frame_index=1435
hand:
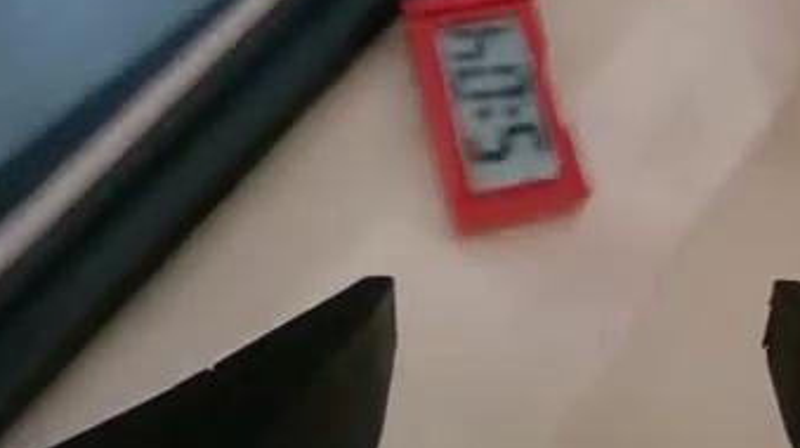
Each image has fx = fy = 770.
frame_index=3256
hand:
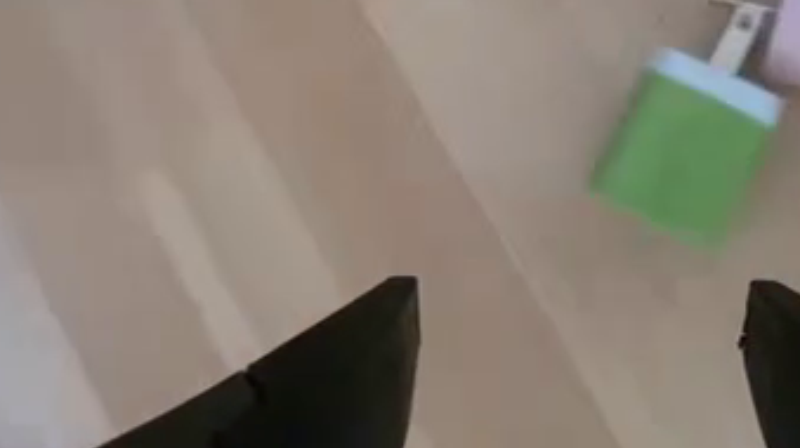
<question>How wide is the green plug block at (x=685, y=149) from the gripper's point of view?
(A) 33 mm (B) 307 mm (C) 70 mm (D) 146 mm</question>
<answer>A</answer>
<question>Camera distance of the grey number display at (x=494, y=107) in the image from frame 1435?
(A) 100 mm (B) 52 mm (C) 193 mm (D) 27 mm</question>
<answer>C</answer>
